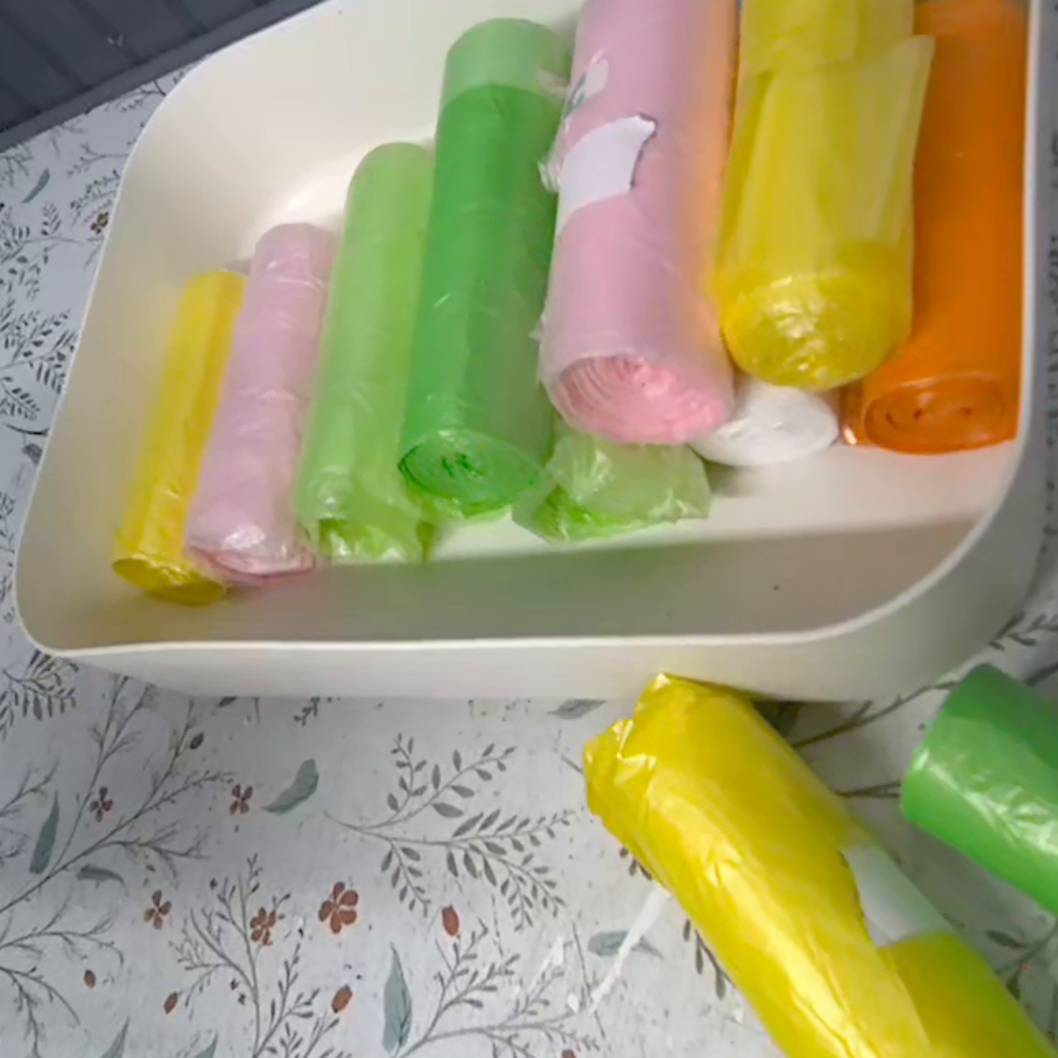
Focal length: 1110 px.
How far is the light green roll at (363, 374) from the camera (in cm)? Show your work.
Physical span: about 15.2 cm
Edges: (361, 562), (366, 155)
Span in the image = sqrt((366 - 361)^2 + (562 - 155)^2) = 407 px
Depth = focal length * physical span / span in the image = 1110 * 15.2 / 407 = 41.5 cm
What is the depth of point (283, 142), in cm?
49.6
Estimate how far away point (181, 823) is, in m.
0.451
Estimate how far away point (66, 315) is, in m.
0.634
